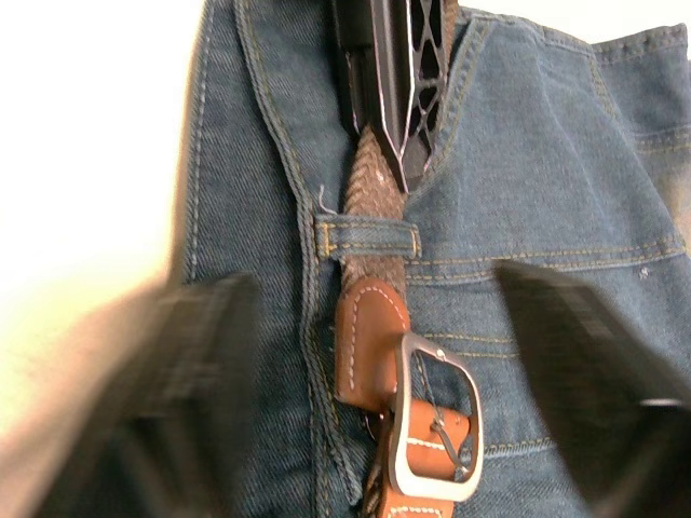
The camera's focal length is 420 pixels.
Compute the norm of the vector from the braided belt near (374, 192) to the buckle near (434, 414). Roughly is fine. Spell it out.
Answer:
Seven centimetres
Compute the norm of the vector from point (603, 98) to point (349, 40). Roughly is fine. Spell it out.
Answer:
Twenty-three centimetres
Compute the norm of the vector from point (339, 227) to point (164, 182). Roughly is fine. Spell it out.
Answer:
Six centimetres
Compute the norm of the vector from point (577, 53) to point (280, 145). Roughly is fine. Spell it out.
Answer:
Twenty-five centimetres
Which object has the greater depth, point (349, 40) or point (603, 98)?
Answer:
Point (603, 98)
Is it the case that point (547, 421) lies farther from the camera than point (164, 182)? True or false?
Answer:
False
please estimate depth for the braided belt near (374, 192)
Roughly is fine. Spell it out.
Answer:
Thirteen centimetres
